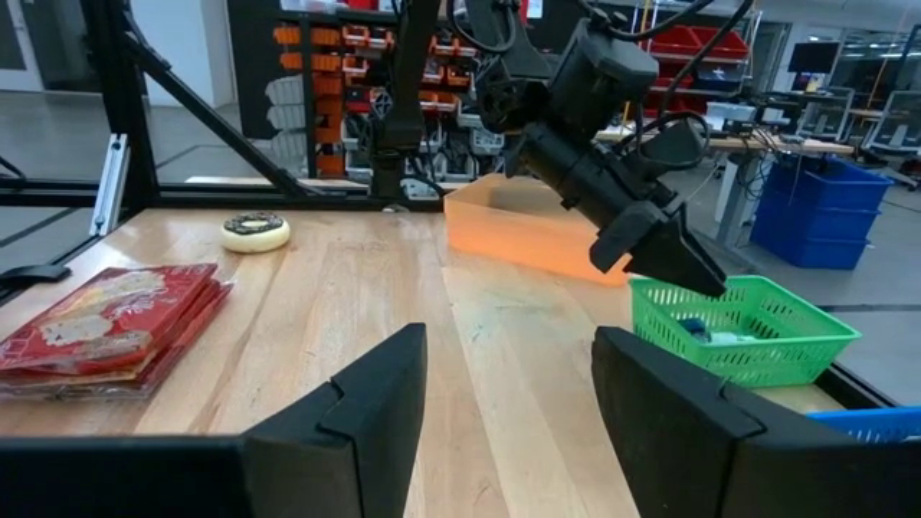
Which item needs a wide doorway for the arm to carry it through, the blue basket at (832, 184) or the donut?
(a) the donut
(b) the blue basket
-> (b) the blue basket
If one were laid flat on top of the other, which could completely hide the other from above, the blue basket at (832, 184) or the donut?
(a) the donut
(b) the blue basket
-> (b) the blue basket
Which side edge of the frame is the donut closest to: left or right?
(a) left
(b) right
-> (a) left
If the camera pans right, does the donut leave the frame later or earlier than whatever is at the centre right now?
(a) earlier
(b) later
-> (a) earlier
